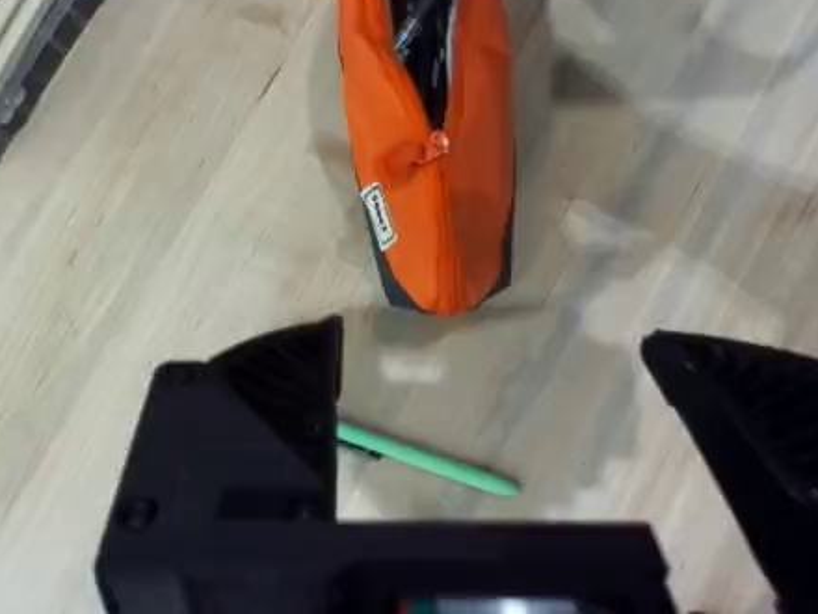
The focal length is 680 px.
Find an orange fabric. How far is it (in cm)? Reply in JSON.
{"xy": [441, 173], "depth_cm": 34.6}
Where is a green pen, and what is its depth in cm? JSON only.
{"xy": [354, 436], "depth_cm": 41.4}
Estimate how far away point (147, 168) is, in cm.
45.9
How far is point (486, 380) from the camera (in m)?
0.42
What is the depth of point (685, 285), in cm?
41.5
